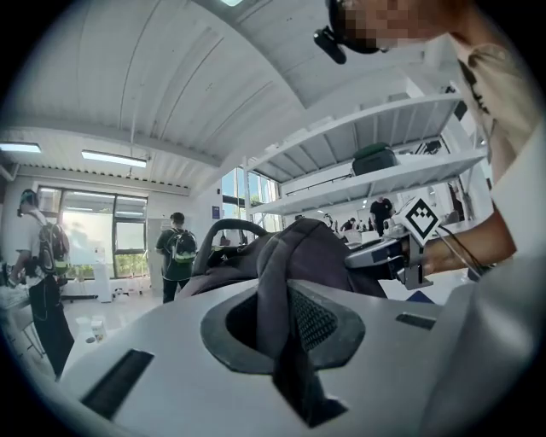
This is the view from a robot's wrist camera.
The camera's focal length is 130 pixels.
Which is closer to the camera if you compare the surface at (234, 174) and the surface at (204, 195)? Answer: The surface at (204, 195).
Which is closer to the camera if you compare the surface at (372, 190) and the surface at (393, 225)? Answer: The surface at (393, 225).
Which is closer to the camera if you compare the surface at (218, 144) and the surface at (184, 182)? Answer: The surface at (218, 144).
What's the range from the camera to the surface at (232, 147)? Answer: About 7.2 feet.
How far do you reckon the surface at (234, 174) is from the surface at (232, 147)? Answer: About 11.5 feet.
